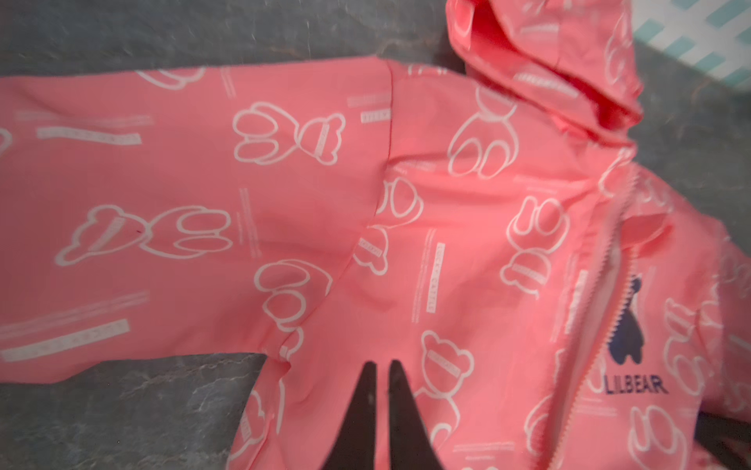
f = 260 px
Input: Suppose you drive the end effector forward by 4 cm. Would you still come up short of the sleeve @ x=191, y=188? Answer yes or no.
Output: yes
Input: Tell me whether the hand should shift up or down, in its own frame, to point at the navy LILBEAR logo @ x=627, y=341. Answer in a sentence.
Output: For pointing at the navy LILBEAR logo @ x=627, y=341, the required vertical shift in gripper coordinates is down.
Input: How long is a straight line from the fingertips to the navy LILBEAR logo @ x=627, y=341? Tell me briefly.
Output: Around 21 cm to the navy LILBEAR logo @ x=627, y=341.
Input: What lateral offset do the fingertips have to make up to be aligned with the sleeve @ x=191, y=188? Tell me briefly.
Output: For the sleeve @ x=191, y=188: 11 cm left.
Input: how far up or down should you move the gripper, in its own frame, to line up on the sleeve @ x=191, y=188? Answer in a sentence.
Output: The up/down move of the end effector in its own frame that lines it up with the sleeve @ x=191, y=188 is 4 cm up.
